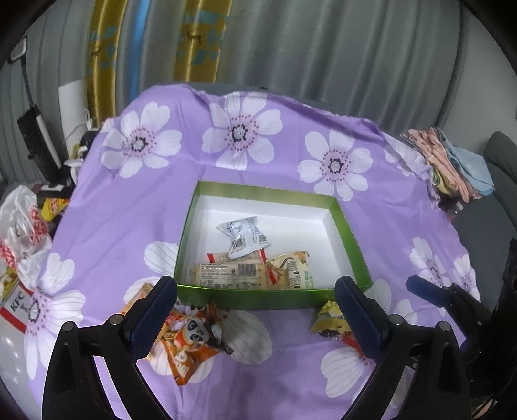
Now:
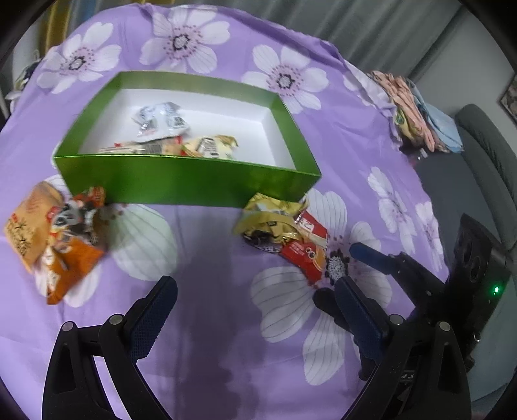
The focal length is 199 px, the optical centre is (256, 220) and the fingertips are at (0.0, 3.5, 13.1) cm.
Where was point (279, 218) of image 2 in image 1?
[343, 323]
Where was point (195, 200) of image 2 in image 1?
[282, 307]
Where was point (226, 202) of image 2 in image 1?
[304, 306]
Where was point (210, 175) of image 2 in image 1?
[295, 296]
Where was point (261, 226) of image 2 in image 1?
[331, 327]
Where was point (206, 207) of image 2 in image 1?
[289, 310]
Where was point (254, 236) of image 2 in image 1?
[325, 331]
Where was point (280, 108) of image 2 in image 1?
[338, 211]
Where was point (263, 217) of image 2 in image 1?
[333, 323]
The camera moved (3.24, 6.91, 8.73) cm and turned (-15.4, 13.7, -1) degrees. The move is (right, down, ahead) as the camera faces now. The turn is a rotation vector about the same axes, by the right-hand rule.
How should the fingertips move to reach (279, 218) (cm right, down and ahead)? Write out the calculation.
In image 1: (343, 323)
Lens distortion: too large to triangulate
Depth ≈ 17.3 cm
Right of the camera = (x - centre x) * depth / focal length = (279 - 256) * 17.3 / 199 = 2.0 cm
Down from the camera = (y - centre y) * depth / focal length = (218 - 220) * 17.3 / 199 = -0.2 cm
Offset = (right, down, depth) - fingertips = (2.0, -0.2, 17.3) - (0.0, 3.5, 13.1) = (2.0, -3.7, 4.2) cm
Would the fingertips close on that exact spot? no
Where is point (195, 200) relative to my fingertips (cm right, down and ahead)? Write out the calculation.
In image 1: (282, 307)
Lens distortion: too large to triangulate
Depth ≈ 19.7 cm
Right of the camera ≈ -6.3 cm
Down from the camera ≈ -2.1 cm
Offset = (right, down, depth) - fingertips = (-6.3, -2.1, 19.7) - (0.0, 3.5, 13.1) = (-6.3, -5.6, 6.6) cm
Would the fingertips close on that exact spot? no
